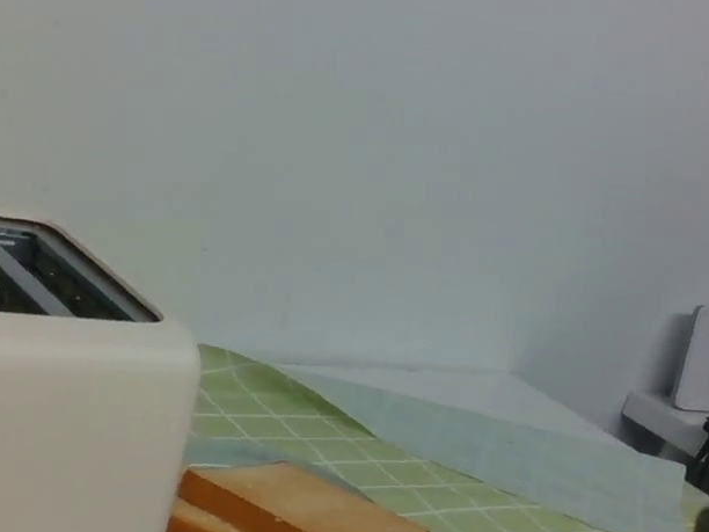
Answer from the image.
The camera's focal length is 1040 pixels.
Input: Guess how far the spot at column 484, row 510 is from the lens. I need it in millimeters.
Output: 806 millimeters
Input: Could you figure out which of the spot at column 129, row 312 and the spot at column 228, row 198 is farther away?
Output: the spot at column 228, row 198
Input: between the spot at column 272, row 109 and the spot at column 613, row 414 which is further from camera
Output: the spot at column 613, row 414
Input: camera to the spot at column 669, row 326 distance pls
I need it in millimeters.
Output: 1349 millimeters
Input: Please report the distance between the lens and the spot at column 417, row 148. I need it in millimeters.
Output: 1003 millimeters
